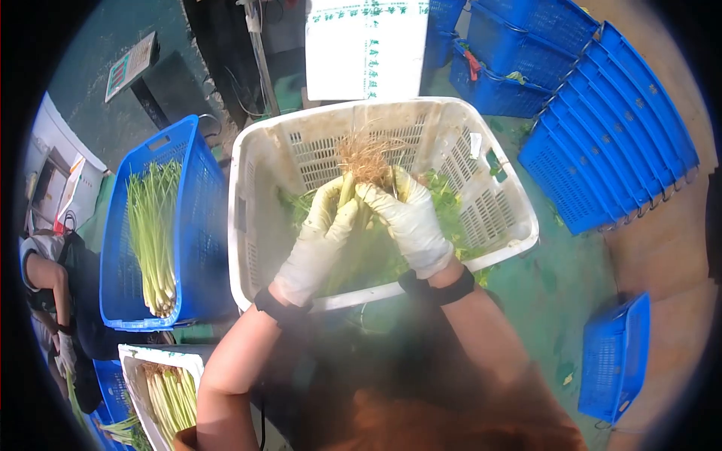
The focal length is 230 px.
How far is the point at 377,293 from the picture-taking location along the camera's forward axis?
383mm

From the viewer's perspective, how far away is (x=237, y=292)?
363mm

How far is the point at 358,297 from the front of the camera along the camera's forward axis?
37.5 cm

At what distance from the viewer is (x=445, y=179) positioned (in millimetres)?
805

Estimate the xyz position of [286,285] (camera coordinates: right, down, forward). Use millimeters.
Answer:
(-101, 67, 246)

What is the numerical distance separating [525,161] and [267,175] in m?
1.156

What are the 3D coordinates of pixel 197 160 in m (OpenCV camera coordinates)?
(-0.498, -0.188, 0.490)

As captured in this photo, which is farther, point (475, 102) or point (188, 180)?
point (475, 102)

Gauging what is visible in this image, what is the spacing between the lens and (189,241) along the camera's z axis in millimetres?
417

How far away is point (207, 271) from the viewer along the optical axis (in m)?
0.526

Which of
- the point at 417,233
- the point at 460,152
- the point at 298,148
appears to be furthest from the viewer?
the point at 460,152

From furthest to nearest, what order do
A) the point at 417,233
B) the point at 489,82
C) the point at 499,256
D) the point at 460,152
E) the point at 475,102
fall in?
the point at 475,102, the point at 489,82, the point at 460,152, the point at 499,256, the point at 417,233

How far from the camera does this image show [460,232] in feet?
2.556

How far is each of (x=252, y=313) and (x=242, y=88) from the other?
102.1 centimetres

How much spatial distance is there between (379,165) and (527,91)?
1297 mm

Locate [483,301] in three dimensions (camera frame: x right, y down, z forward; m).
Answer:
(0.134, 0.092, 0.251)

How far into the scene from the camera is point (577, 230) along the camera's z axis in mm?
842

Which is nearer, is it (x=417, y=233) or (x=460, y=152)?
(x=417, y=233)

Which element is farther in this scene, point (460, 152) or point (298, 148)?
point (460, 152)

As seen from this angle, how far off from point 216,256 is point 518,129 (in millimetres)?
1639

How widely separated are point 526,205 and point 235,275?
25.91 inches

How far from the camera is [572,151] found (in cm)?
66.9

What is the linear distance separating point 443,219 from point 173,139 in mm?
1013
